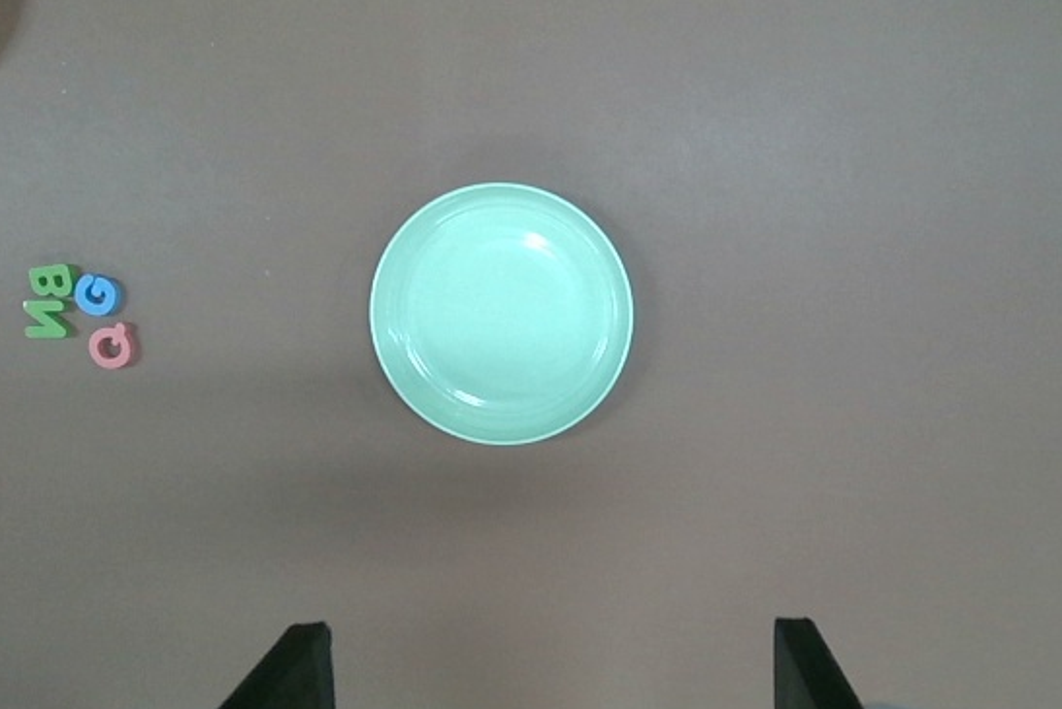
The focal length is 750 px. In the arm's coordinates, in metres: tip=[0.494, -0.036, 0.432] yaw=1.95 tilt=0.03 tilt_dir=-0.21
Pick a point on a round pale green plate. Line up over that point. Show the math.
Round pale green plate: at (501, 300)
Going straight down, the gripper lands at: (592, 360)
Offset right in the picture ≈ -0.070 m
Offset up in the picture ≈ 0.047 m
Picture right, in the arm's axes = (cos(yaw), sin(yaw)) = (cos(1.95), sin(1.95)) = (-0.370, 0.929)
Picture up, in the arm's axes = (-sin(yaw), cos(yaw)) = (-0.929, -0.370)
Move = offset right × picture right + offset up × picture up = -0.070 × (-0.370, 0.929) + 0.047 × (-0.929, -0.370) = (-0.018, -0.082) m
Goal = tip + move = (0.494, -0.036) + (-0.018, -0.082) = (0.476, -0.118) m
Distance to move = √((-0.018)² + (-0.082)²) = 0.084 m
Lined up to begin with (within 0.02 m)? 0.084 ≥ 0.02, so no
